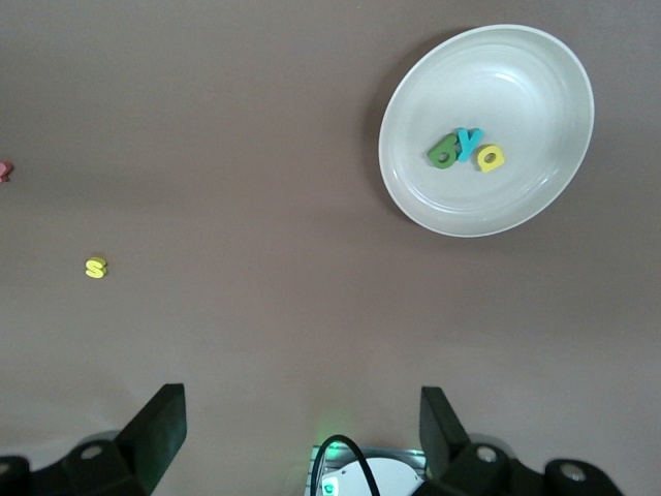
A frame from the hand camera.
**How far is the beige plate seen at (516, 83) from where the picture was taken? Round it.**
around 0.37 metres

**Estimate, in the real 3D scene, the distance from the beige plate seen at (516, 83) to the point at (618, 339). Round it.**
around 0.38 metres

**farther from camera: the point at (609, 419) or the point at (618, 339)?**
the point at (609, 419)

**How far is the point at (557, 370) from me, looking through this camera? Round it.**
around 0.55 metres

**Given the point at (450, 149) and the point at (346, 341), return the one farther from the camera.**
the point at (346, 341)

